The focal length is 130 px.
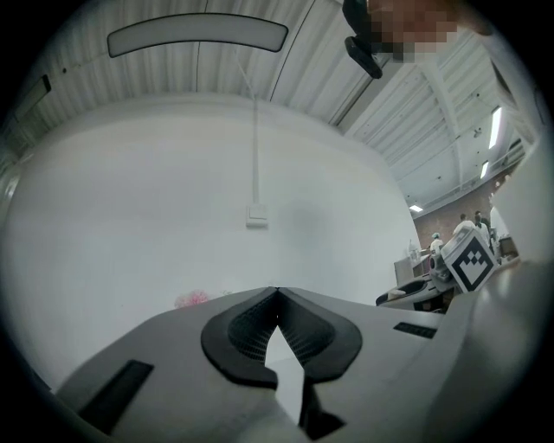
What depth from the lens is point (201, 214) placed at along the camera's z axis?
18.61 inches

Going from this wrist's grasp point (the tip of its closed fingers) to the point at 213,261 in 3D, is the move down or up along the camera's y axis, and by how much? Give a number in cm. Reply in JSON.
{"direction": "down", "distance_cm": 9.0}

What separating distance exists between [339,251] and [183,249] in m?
0.71

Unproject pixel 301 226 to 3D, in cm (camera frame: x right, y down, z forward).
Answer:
(11.1, 2.2, 61.0)

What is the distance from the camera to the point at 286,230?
57.3 cm

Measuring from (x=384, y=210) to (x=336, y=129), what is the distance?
43.57 inches

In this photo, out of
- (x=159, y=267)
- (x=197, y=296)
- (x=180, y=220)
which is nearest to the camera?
(x=197, y=296)

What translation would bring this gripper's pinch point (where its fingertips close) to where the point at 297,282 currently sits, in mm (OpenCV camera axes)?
(71, 196, 393)

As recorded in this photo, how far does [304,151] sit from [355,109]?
103.2 cm

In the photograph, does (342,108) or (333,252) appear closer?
(333,252)

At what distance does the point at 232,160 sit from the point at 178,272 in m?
0.56

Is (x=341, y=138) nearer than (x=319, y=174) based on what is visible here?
No

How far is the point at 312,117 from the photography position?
3.964 ft

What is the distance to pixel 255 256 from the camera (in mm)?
488

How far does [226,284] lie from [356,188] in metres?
1.07

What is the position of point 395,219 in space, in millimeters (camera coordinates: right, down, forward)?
(1163, -24, 1044)

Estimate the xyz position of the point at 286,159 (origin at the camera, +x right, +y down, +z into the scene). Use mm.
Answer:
(49, -380, 752)

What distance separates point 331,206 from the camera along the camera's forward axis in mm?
736

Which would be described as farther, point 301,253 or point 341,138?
point 341,138

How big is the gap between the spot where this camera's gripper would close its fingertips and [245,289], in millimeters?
394

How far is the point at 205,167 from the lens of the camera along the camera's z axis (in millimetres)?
551

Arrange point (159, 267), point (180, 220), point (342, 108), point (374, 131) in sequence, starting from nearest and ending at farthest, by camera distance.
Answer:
point (159, 267)
point (180, 220)
point (342, 108)
point (374, 131)

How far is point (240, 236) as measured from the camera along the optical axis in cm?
49.6

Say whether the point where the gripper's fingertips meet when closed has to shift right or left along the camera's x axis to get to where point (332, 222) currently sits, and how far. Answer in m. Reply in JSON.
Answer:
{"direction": "right", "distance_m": 0.295}

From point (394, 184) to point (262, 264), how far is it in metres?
2.02

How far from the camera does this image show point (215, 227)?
18.65 inches

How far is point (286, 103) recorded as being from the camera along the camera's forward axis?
1093mm
